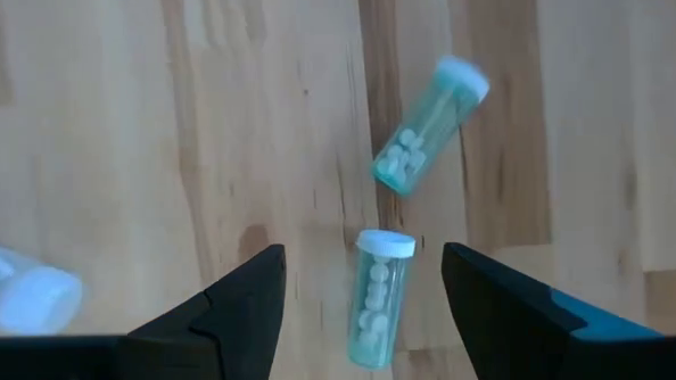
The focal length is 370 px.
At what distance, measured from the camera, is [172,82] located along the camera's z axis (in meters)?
0.187

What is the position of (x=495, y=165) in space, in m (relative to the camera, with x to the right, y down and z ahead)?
(0.081, -0.013, 0.190)

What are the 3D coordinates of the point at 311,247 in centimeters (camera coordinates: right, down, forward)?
(-1.4, 3.0, 19.2)

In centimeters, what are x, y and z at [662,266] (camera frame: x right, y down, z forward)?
(17.1, 4.1, 19.3)

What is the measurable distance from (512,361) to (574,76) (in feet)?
0.561

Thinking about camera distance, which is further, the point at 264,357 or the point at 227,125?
the point at 227,125

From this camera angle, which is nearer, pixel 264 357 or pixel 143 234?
pixel 264 357

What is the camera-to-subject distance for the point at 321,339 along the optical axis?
7.65 inches

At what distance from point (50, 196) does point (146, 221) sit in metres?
0.053

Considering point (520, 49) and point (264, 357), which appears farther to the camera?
point (520, 49)

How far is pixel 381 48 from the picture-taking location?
187mm

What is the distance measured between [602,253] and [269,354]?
7.43 inches

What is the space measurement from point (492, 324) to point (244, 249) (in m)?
0.140

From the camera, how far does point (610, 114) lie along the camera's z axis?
0.189 m

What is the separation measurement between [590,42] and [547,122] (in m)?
0.045

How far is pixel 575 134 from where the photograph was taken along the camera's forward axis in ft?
0.620

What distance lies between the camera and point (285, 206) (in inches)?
7.51

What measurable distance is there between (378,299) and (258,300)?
0.367ft

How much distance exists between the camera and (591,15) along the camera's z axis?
186 mm

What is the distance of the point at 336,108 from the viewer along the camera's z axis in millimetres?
188

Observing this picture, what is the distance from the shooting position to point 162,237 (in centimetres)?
19.1
